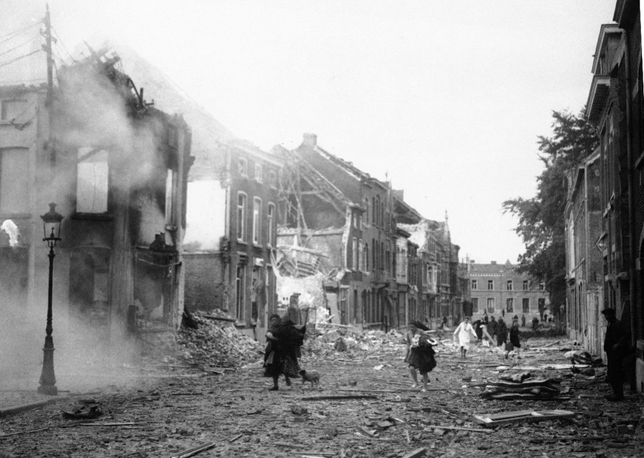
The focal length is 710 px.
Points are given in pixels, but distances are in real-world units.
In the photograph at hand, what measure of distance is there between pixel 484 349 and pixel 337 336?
22.2 ft

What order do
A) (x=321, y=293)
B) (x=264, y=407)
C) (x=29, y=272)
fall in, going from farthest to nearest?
1. (x=321, y=293)
2. (x=29, y=272)
3. (x=264, y=407)

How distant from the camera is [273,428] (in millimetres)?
10586

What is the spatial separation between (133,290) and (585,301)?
18001mm

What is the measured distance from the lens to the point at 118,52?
21156 mm

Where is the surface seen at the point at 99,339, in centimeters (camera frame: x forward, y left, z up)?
(2084, 653, -324)

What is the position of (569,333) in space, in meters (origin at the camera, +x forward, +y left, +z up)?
(39.22, -13.69, -5.78)

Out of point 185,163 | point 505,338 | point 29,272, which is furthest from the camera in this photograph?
point 505,338

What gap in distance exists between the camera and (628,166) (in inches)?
590

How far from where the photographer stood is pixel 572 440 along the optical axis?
9.52 meters

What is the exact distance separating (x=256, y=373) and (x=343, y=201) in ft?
76.4

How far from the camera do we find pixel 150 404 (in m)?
13.0

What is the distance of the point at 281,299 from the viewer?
3481 centimetres

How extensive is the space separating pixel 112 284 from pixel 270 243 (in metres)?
12.0

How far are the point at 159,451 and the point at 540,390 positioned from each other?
8.22 metres

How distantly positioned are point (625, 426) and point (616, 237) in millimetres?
7450

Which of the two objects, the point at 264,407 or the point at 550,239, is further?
the point at 550,239

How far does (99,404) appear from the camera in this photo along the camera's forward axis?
12.7 m

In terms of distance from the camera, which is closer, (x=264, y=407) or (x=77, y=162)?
(x=264, y=407)

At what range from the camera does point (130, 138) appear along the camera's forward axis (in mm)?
21984

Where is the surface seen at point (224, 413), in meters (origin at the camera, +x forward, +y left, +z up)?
(12.16, 1.68, -3.16)

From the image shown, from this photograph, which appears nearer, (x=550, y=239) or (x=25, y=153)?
(x=25, y=153)

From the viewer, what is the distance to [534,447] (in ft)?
29.9
